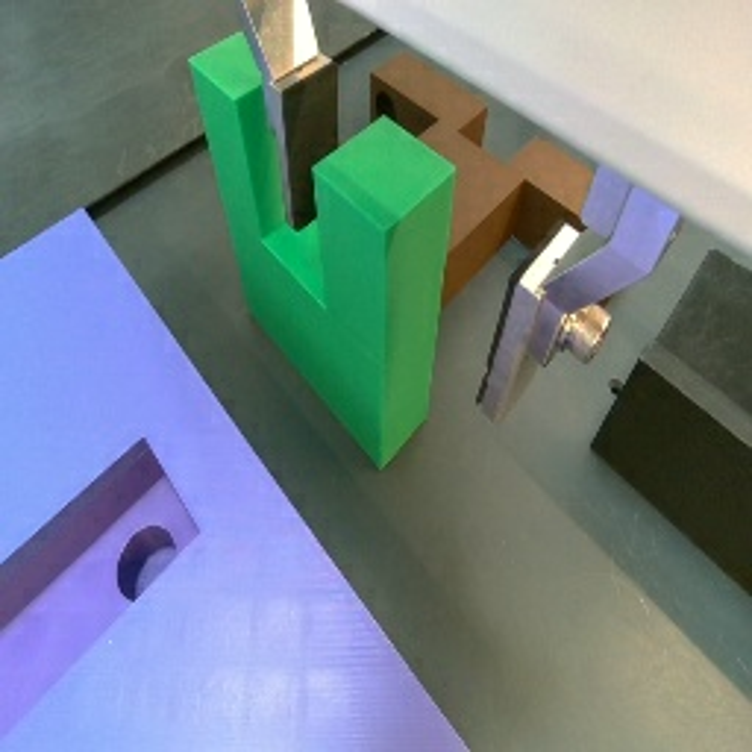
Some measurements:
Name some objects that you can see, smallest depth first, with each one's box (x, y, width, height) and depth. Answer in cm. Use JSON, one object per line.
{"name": "purple slotted board", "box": [0, 212, 464, 540], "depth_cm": 11.9}
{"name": "green U-shaped block", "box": [191, 35, 264, 432], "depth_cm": 15.2}
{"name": "black block", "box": [593, 253, 159, 340], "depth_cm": 16.6}
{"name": "brown block", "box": [370, 53, 220, 253], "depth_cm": 24.1}

